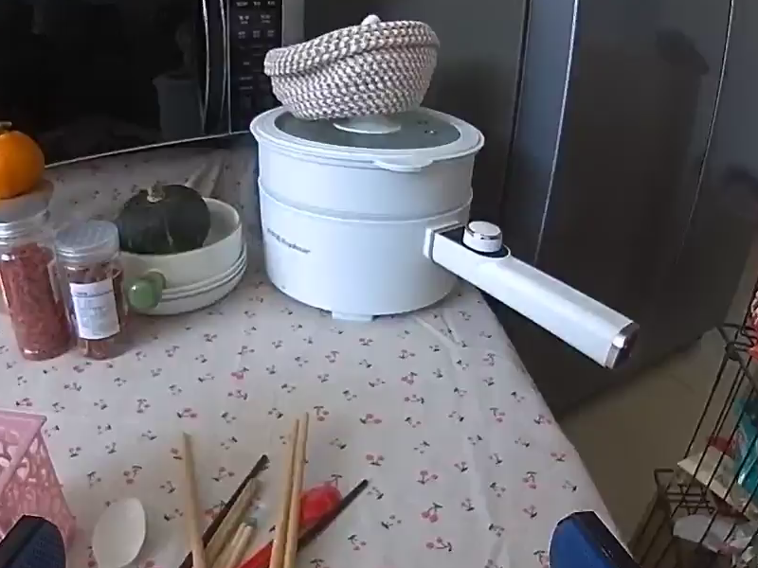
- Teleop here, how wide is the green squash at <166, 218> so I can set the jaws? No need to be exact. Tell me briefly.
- Something like 10cm.
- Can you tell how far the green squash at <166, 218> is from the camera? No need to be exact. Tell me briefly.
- That's 56cm.
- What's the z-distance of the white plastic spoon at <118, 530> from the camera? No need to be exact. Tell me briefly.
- Close to 36cm.
